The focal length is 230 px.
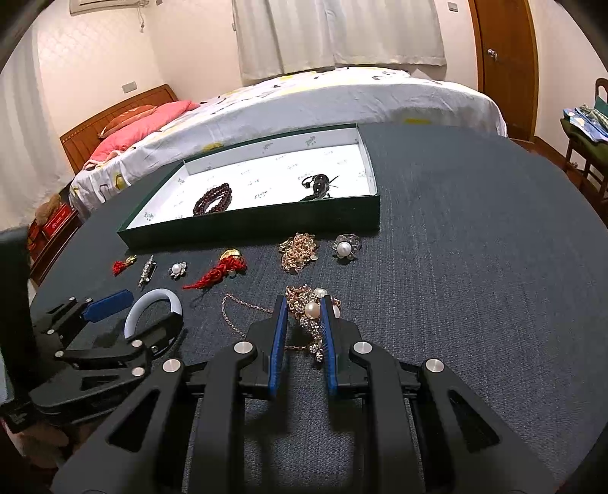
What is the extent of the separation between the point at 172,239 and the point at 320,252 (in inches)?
6.79

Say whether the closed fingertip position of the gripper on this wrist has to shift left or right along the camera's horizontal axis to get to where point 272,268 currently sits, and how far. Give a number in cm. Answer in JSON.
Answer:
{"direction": "left", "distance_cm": 2.7}

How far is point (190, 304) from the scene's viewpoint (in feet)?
0.590

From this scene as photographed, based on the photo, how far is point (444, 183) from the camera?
0.235m

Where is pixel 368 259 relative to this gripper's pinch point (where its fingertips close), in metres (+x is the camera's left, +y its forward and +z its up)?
(-0.049, 0.049, 0.025)

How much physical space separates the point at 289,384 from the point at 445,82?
2.857 feet

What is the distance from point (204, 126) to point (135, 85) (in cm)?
178.7

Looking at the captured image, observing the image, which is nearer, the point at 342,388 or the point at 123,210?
the point at 342,388

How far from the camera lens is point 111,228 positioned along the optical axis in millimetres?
360

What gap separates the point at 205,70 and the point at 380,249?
2.362m

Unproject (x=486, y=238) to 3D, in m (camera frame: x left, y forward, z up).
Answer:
(-0.165, 0.165, 0.006)

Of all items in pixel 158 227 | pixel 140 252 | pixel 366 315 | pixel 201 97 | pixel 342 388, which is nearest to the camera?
pixel 342 388

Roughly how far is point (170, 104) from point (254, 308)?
6.002 feet

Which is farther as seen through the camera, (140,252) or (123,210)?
(123,210)

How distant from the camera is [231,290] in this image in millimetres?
183

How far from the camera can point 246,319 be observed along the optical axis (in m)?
0.161

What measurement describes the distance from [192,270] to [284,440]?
0.174 meters

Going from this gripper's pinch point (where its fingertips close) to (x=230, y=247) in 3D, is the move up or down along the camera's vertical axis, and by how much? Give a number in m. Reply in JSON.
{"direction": "up", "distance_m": 0.034}

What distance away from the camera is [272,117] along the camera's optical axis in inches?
21.68

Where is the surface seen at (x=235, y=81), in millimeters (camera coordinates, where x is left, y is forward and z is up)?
(620, 1664, 1467)

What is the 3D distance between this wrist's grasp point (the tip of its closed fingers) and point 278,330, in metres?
0.042

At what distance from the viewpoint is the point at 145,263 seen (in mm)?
239

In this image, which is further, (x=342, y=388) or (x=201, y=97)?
(x=201, y=97)

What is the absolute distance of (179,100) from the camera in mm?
1802

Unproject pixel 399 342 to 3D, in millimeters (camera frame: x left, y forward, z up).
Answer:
(-58, 126, -59)

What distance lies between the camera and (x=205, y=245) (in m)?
0.234

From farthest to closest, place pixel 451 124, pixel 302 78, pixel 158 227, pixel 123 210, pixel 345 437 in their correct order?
pixel 302 78
pixel 451 124
pixel 123 210
pixel 158 227
pixel 345 437
